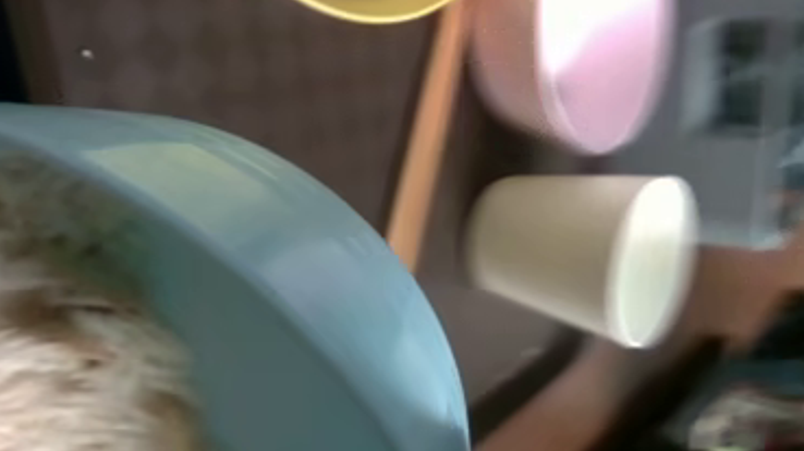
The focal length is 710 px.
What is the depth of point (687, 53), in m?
0.382
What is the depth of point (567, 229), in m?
0.297
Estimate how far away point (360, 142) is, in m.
0.277
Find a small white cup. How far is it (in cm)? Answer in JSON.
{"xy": [578, 240], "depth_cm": 29.2}
